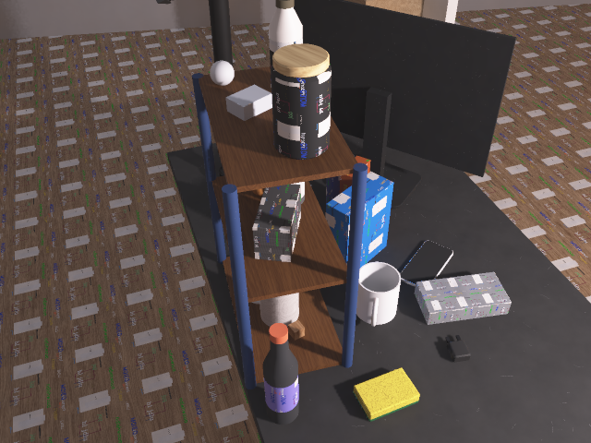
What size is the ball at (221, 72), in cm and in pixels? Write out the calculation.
Physical span ≈ 4.1 cm
Opposite edges: (213, 64), (230, 81)
Span in pixels = √((230 - 213)² + (81 - 64)²) = 24 px
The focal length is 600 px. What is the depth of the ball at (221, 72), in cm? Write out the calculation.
Depth = focal length · physical span / span in pixels = 600 · 4.1 / 24 = 102.5 cm
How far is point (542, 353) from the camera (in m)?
1.187
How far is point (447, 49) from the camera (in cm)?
129.1
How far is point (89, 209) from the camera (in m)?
2.776
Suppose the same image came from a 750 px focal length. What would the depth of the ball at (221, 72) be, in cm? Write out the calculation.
Depth = focal length · physical span / span in pixels = 750 · 4.1 / 24 = 128.1 cm
